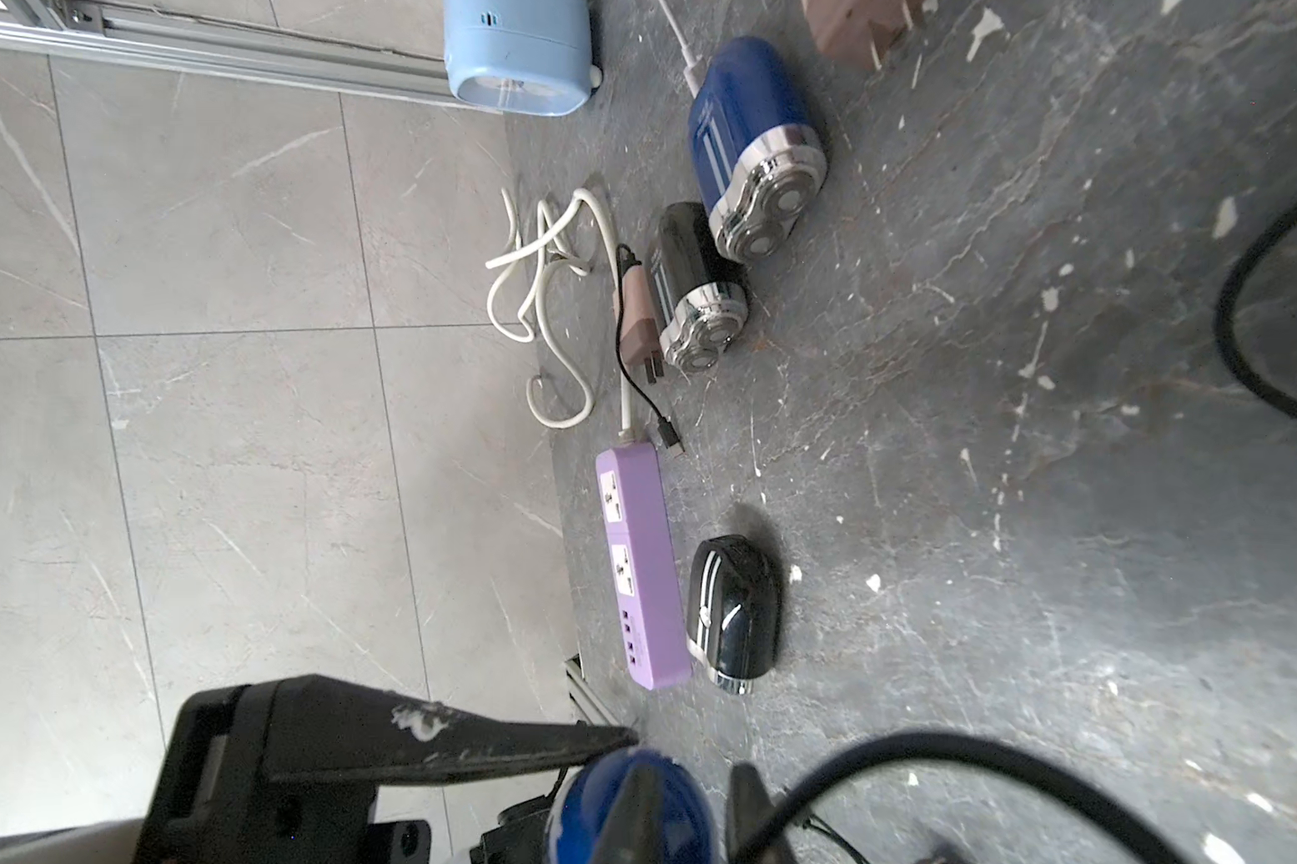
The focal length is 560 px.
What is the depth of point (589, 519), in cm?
58.4
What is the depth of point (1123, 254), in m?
0.137
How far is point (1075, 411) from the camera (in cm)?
15.1
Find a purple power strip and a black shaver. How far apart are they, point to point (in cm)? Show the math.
Purple power strip: at (626, 468), depth ~ 39.3 cm
Black shaver: at (732, 624), depth ~ 27.6 cm
Gap across the image ~ 9.8 cm
Depth gap = 39.3 - 27.6 = 11.7 cm
Straight-line distance = sqrt(gap across the image**2 + depth gap**2) = sqrt(9.8**2 + 11.7**2) = 15.3 cm
